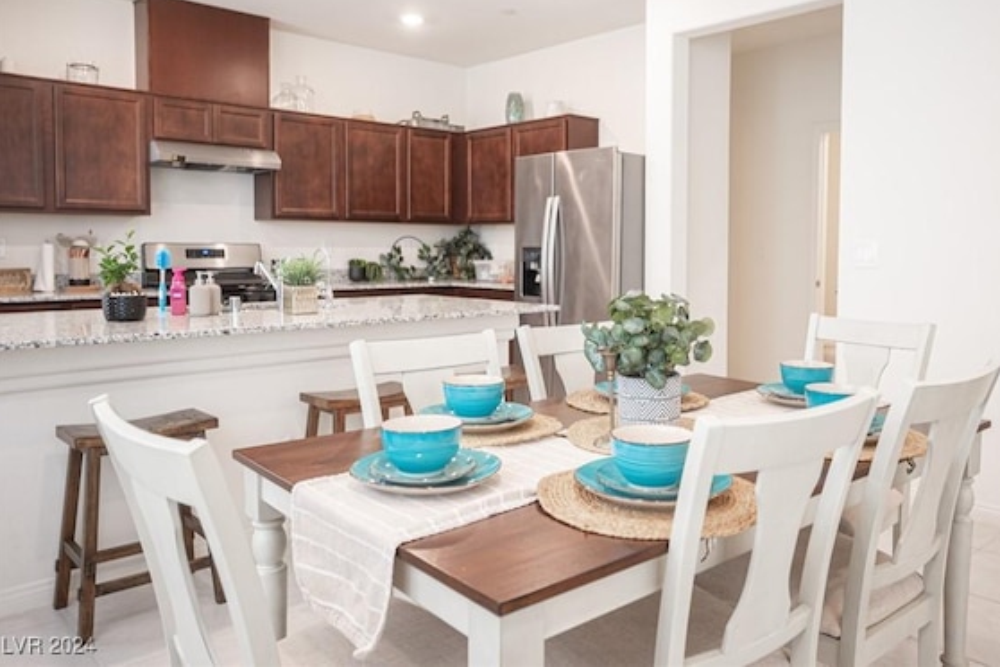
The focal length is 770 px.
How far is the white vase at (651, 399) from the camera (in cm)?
176.4
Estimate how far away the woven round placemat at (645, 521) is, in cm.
126.8
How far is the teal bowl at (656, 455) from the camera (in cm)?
131.2
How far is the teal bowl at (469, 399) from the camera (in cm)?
179.4
